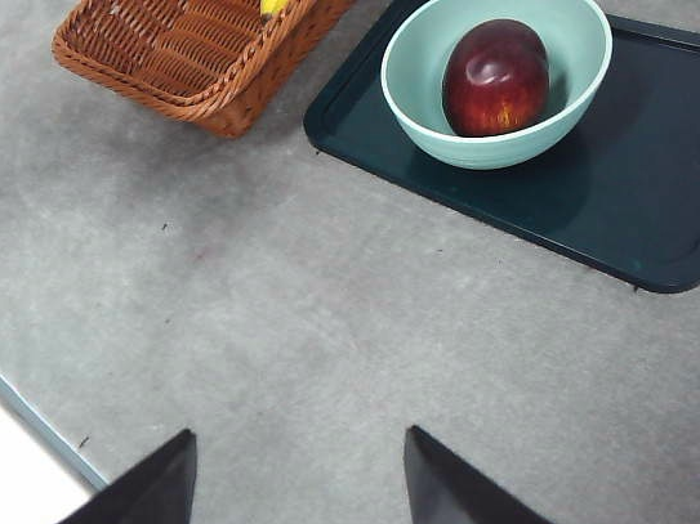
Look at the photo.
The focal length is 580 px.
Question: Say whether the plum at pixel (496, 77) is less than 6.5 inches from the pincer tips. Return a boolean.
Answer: false

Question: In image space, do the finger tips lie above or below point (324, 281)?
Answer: below

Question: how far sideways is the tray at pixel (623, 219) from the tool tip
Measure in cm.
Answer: 17.5 to the right

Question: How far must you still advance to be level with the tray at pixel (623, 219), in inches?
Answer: 8.1

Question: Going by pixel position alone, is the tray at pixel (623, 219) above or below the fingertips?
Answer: above

